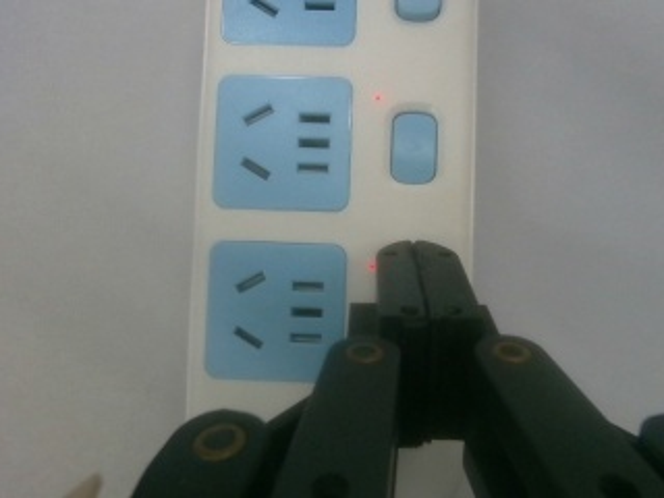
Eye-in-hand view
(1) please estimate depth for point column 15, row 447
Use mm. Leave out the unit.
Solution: 149
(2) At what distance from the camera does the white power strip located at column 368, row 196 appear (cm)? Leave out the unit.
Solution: 11.2
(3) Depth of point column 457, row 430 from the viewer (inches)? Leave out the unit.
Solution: 3.1
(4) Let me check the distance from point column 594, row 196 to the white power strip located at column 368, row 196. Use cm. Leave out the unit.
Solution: 7.7
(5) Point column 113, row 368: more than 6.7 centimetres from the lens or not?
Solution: Yes.
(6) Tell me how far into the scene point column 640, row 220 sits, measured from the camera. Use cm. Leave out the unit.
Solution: 13.3
